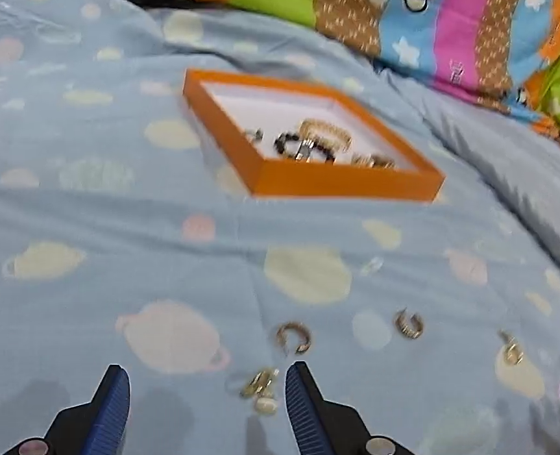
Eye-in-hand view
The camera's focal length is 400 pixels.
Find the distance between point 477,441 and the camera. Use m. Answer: 0.170 m
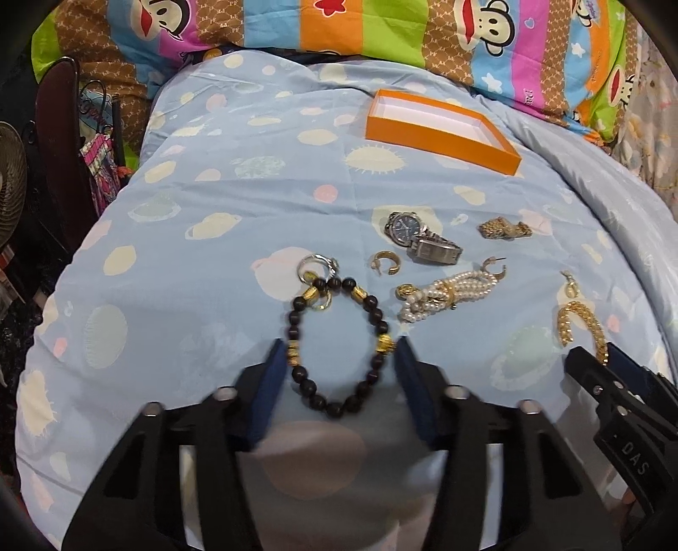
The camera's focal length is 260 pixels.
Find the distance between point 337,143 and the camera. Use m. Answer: 0.276 m
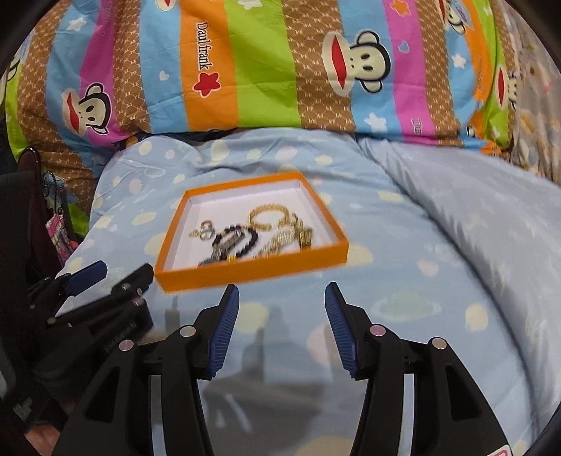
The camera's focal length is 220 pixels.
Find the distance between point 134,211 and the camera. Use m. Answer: 0.379 m
